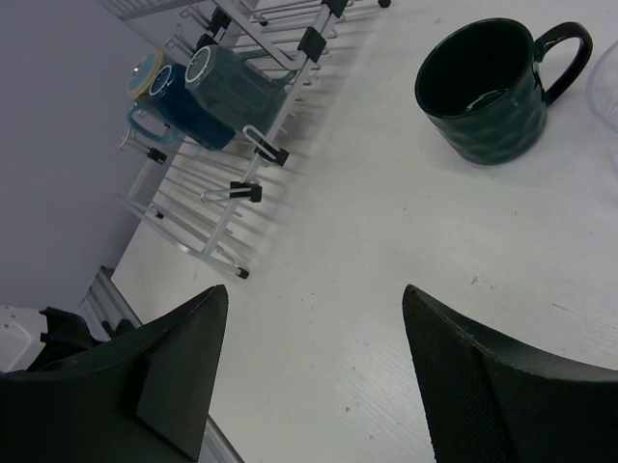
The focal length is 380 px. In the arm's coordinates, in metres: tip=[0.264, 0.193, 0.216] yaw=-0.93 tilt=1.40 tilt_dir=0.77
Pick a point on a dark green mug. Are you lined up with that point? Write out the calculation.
Dark green mug: pixel (479, 89)
Going straight down, the gripper lands at: (476, 357)
Offset right in the picture ≈ 0.056 m
Offset up in the picture ≈ 0.231 m
Picture right, in the arm's axes = (cos(yaw), sin(yaw)) = (cos(-0.93), sin(-0.93)) = (0.598, -0.802)
Picture up, in the arm's axes = (-sin(yaw), cos(yaw)) = (0.802, 0.598)
Move = offset right × picture right + offset up × picture up = 0.056 × (0.598, -0.802) + 0.231 × (0.802, 0.598) = (0.219, 0.093) m
New position = tip + move = (0.264, 0.193) + (0.219, 0.093) = (0.483, 0.286) m
Length of the move = √(0.219² + 0.093²) = 0.238 m
Lined up (within 0.02 m)? 0.238 ≥ 0.02, so no
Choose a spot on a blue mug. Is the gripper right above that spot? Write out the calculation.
Blue mug: pixel (172, 101)
Going straight down, the gripper lands at: (476, 357)
Offset right in the picture ≈ -0.269 m
Offset up in the picture ≈ 0.324 m
Picture right, in the arm's axes = (cos(yaw), sin(yaw)) = (cos(-0.93), sin(-0.93)) = (0.598, -0.802)
Picture up, in the arm's axes = (-sin(yaw), cos(yaw)) = (0.802, 0.598)
Move = offset right × picture right + offset up × picture up = -0.269 × (0.598, -0.802) + 0.324 × (0.802, 0.598) = (0.099, 0.409) m
New position = tip + move = (0.264, 0.193) + (0.099, 0.409) = (0.363, 0.602) m
Length of the move = √(0.099² + 0.409²) = 0.421 m
Lined up (within 0.02 m)? 0.421 ≥ 0.02, so no
